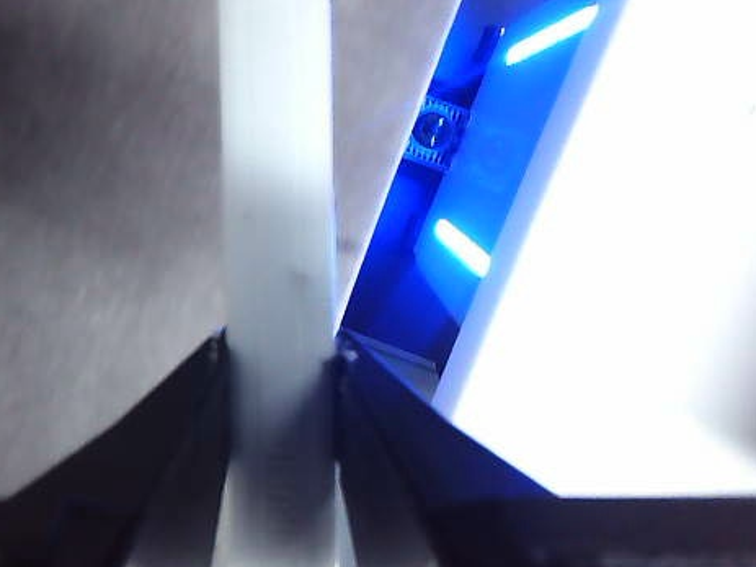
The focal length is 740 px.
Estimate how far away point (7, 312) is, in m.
0.241
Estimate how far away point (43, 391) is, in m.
0.245
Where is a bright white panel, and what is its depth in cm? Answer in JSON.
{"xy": [662, 223], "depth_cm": 25.4}
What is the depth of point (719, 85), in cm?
25.0
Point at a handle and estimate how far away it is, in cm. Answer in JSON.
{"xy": [273, 141], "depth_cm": 11.3}
